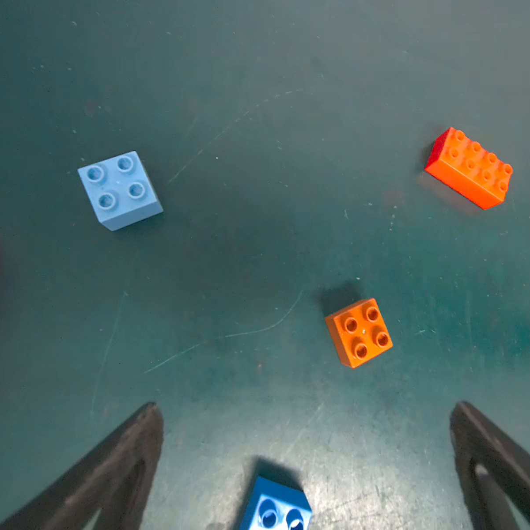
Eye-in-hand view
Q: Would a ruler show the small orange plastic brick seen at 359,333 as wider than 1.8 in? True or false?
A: false
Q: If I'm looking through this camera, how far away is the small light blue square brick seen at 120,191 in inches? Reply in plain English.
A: The depth of the small light blue square brick seen at 120,191 is 6.7 in.
